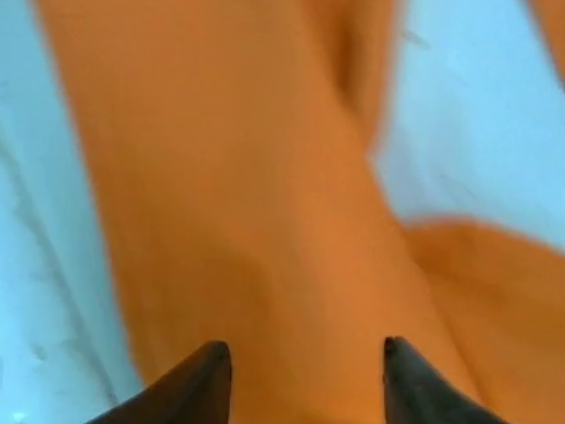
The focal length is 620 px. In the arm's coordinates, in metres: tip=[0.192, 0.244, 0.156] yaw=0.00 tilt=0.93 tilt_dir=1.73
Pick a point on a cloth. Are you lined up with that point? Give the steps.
Cloth: pixel (219, 22)
Going straight down, the gripper lands at: (372, 330)
Offset right in the image: about -0.069 m
Offset up in the image: about 0.139 m
Image right, in the arm's axes = (cos(yaw), sin(yaw)) = (cos(0.00), sin(0.00)) = (1.000, 0.000)
Image up, in the arm's axes = (-sin(yaw), cos(yaw)) = (0.000, 1.000)
Move = offset right * image right + offset up * image up = -0.069 * (1.000, 0.000) + 0.139 * (0.000, 1.000) = (-0.069, 0.139) m
New position = tip + move = (0.192, 0.244) + (-0.069, 0.139) = (0.123, 0.383) m
Distance to move = sqrt((-0.069)^2 + 0.139^2) = 0.155 m
Lined up (within 0.02 m)? 0.155 >= 0.02, so no
